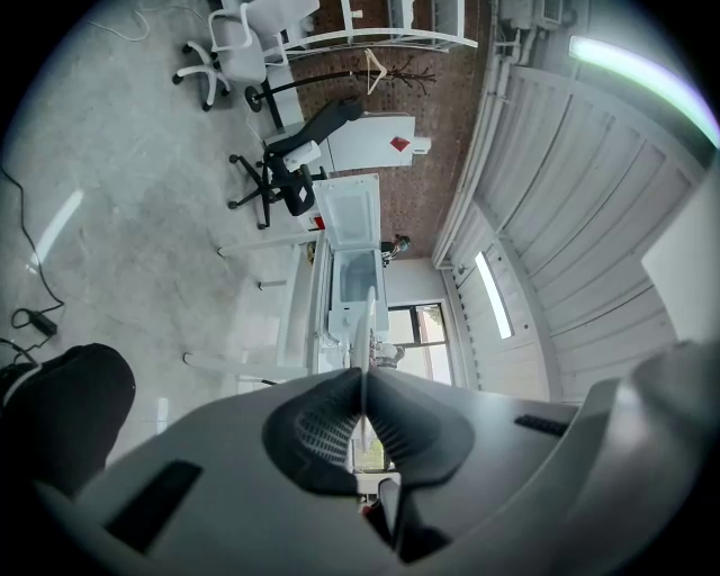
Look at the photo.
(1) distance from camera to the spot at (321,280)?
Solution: about 25 in
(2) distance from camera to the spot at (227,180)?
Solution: about 34 in
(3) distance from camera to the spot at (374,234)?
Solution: about 28 in
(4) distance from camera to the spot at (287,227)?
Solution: about 69 in
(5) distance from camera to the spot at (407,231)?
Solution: about 115 in
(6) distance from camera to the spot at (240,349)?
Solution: about 37 in
